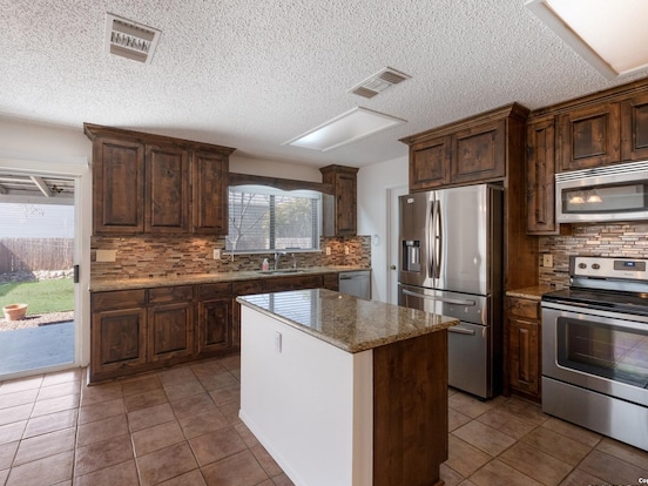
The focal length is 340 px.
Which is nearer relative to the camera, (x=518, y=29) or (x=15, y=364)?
(x=518, y=29)

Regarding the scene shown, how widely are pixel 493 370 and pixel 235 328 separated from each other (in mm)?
2613

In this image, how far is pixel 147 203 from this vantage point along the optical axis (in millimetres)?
3498

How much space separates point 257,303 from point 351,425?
3.40 ft

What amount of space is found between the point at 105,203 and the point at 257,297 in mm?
2019

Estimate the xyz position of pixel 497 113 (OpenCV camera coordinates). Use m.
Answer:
(1.47, -1.10, 2.91)

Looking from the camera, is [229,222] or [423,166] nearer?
[423,166]

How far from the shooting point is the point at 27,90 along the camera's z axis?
2460 mm

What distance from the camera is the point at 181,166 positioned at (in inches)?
146

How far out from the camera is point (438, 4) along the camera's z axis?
1.61 m

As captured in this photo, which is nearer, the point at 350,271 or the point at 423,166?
the point at 423,166

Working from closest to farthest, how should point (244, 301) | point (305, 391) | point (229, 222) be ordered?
1. point (305, 391)
2. point (244, 301)
3. point (229, 222)

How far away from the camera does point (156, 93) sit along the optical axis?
2.52m

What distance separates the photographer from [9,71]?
85.4 inches

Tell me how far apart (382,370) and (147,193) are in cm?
309

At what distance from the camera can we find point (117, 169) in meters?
3.33

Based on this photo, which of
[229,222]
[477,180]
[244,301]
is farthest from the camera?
[229,222]

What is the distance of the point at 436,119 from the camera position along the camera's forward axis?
314cm

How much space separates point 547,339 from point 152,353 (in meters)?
3.51

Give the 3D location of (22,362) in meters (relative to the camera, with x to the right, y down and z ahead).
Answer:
(-3.01, 1.19, 3.26)

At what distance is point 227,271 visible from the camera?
4.38 metres

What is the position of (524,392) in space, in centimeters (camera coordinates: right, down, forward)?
(164, 123, 285)

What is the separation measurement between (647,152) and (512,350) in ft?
5.71
